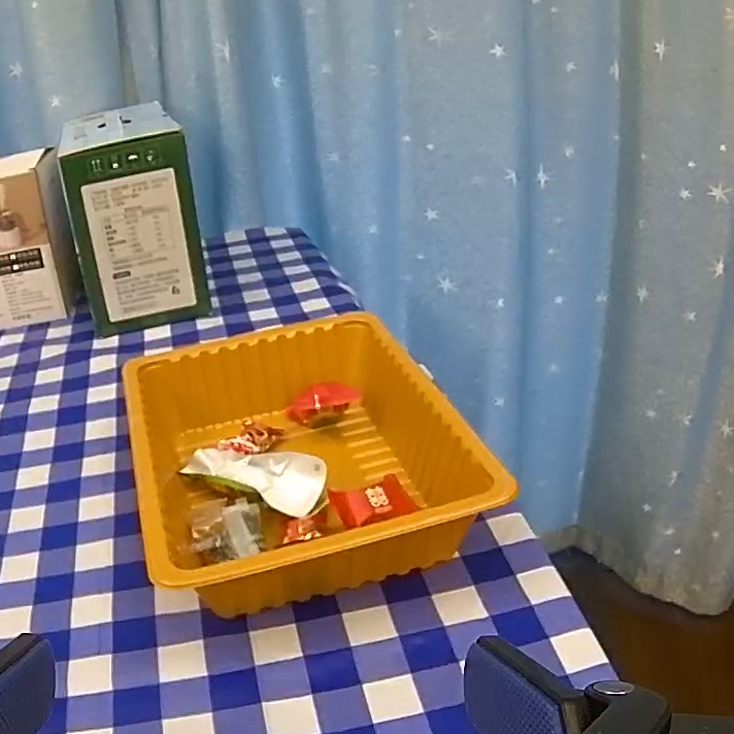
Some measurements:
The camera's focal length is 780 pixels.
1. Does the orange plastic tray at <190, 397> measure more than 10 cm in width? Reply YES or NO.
YES
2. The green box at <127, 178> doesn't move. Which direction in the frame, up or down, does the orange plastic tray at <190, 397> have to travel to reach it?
Up
